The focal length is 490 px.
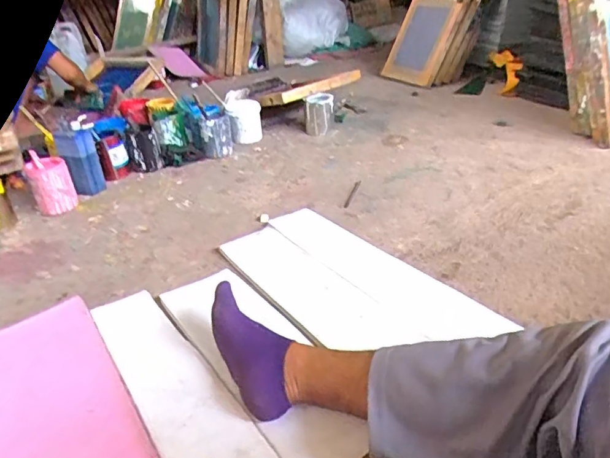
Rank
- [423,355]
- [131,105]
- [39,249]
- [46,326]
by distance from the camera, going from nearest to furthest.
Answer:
1. [423,355]
2. [46,326]
3. [39,249]
4. [131,105]

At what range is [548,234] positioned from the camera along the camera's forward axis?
1.056 metres

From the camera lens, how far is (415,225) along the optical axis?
110.7 cm

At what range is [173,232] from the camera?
112.9cm

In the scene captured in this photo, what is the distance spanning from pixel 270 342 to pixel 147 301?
32.2cm

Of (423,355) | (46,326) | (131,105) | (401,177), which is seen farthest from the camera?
(131,105)

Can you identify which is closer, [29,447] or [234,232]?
[29,447]

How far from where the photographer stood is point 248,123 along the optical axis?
153.3 cm

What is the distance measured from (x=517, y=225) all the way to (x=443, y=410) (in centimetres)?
62.9

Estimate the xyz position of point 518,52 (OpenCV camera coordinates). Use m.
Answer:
(0.755, -0.625, 1.725)

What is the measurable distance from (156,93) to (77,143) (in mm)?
689

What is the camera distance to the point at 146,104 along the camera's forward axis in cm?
154.4

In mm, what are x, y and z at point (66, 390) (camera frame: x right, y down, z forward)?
(-368, 250, 752)

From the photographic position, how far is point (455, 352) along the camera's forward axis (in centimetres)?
60.5

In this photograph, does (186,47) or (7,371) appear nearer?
(7,371)

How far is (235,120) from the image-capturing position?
1.517 m

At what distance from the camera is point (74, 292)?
97.7 cm

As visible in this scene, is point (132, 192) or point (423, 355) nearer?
point (423, 355)

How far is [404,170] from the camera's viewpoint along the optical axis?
51.96 inches

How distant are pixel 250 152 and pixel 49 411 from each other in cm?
94.7

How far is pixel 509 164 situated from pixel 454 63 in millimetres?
878

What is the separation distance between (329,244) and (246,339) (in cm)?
36.2

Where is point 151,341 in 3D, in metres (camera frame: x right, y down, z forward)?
(-0.262, 0.192, 0.835)
